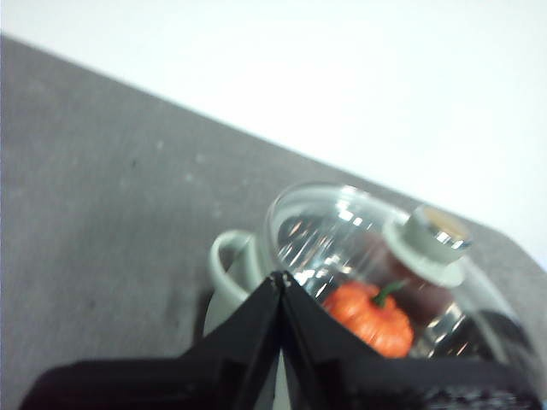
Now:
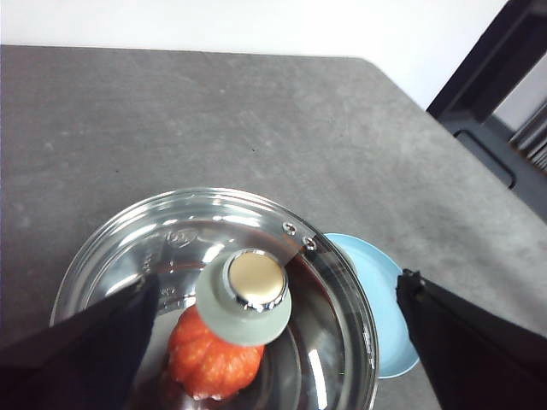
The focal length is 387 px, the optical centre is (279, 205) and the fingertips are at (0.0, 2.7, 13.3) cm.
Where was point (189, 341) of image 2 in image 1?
[345, 298]
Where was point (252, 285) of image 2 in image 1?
[446, 226]
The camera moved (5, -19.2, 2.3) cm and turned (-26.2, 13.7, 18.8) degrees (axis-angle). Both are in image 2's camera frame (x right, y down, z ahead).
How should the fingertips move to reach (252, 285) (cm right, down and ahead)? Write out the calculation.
In image 1: (446, 226)
Lens distortion: small
With the camera's turn undone = (446, 226) rotated by (26.2, -13.7, -18.8) degrees = (325, 3)
Shift in y = 3 − 285 = -282 px
Pixels from centre = 3 − 205 = -202 px
Depth = (focal length × move down − pixels from centre × move ahead) ÷ shift = (387 × (-19.2) − (-202) × 2.3) ÷ (-282) = (-7430.4 − (-464.6)) ÷ (-282) = -6965.8 ÷ (-282) = 24.7 cm
Right of the camera = (x − centre x) × depth ÷ focal length = (252 − 279) × 24.7 ÷ 387 = -1.7 cm
Down from the camera = (y − centre y) × depth ÷ focal length = (285 − 205) × 24.7 ÷ 387 = 5.1 cm
From the fingertips = (right, down, depth) − fingertips = (-1.7, 5.1, 24.7) − (0.0, 2.7, 13.3) = (-1.7, 2.4, 11.4) cm
Between the fingers? no
